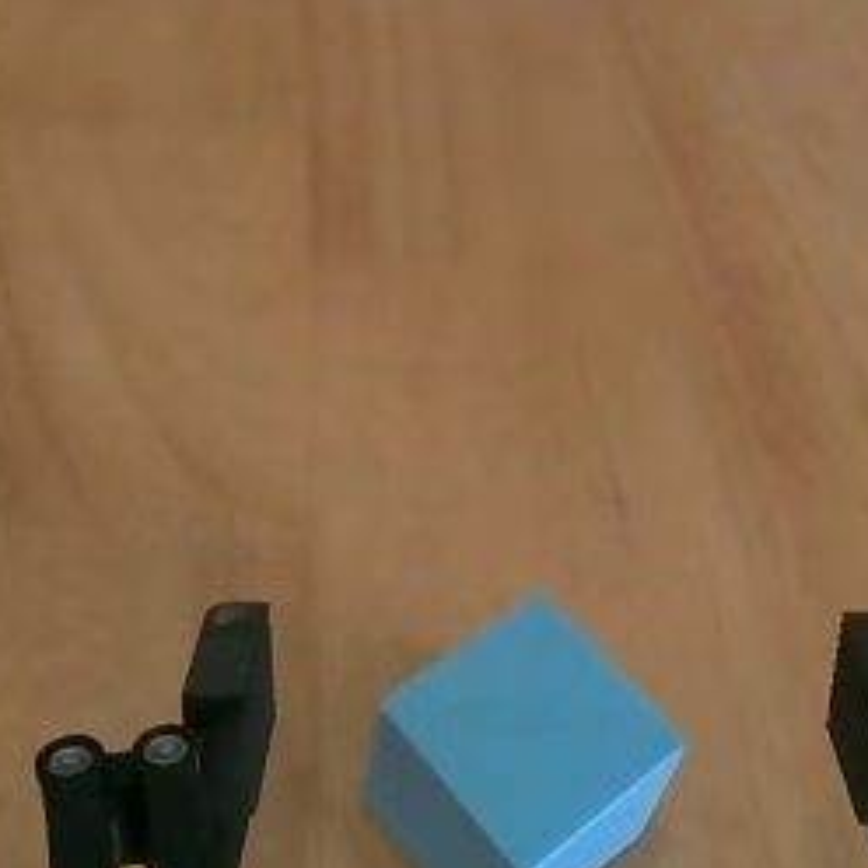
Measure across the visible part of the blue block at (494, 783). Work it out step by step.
Real span: about 3.9 cm
Endpoints: (408, 853), (623, 680)
Span in pixels = sqrt((623 - 408)^2 + (853 - 680)^2) = 276 px
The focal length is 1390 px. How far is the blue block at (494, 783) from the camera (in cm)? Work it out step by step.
Distance = focal length * real span / span in pixels = 1390 * 3.9 / 276 = 19.6 cm
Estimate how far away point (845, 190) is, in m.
0.327
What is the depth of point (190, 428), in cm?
25.0
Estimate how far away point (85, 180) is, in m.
0.293
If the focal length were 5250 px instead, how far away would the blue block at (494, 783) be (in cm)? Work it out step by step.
Distance = focal length * real span / span in pixels = 5250 * 3.9 / 276 = 74.2 cm
